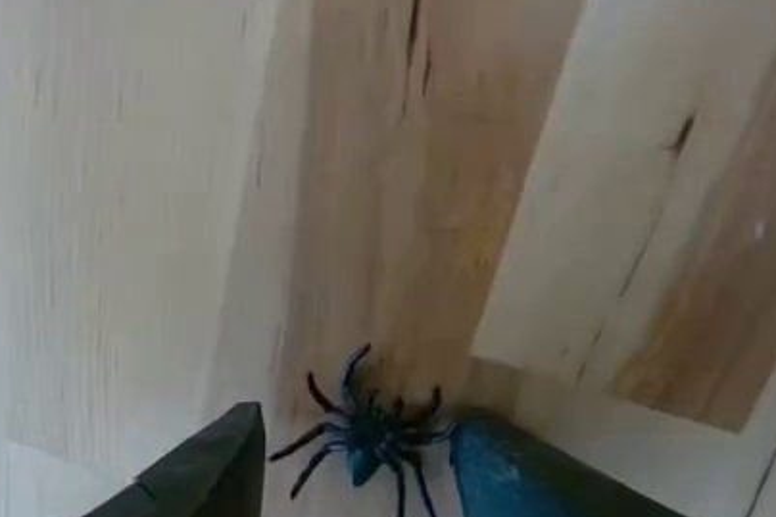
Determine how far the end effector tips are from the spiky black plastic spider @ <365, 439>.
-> 0.6 cm.
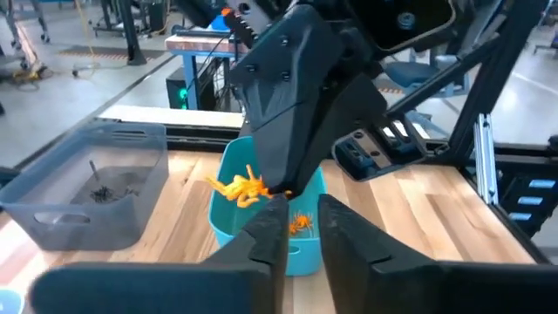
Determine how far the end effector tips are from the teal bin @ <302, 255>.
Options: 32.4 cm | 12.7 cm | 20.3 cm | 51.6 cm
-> 20.3 cm
